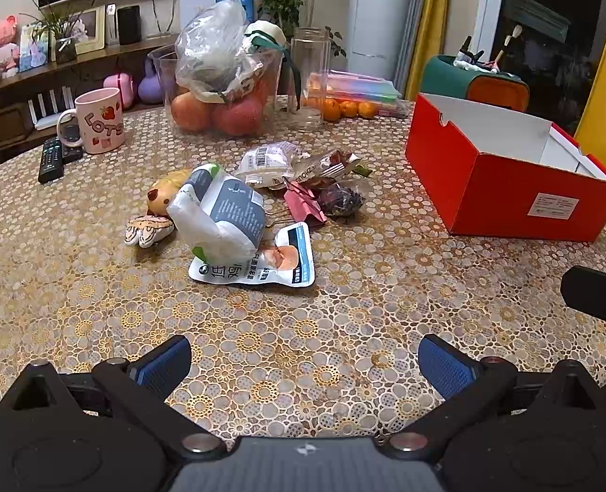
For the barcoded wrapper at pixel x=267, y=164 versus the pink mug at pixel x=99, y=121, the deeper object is the pink mug.
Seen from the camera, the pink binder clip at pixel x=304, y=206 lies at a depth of 37.2 centimetres.
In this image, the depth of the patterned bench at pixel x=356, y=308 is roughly 30.7 centimetres.
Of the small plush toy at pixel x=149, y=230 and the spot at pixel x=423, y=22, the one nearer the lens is the small plush toy at pixel x=149, y=230.
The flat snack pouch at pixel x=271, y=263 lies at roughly 32.5 centimetres from the camera.
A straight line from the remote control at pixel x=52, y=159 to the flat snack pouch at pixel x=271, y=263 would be 44.6 centimetres long.
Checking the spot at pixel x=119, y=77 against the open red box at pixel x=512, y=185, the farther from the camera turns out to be the spot at pixel x=119, y=77.
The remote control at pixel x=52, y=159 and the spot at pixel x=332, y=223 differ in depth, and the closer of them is the spot at pixel x=332, y=223.
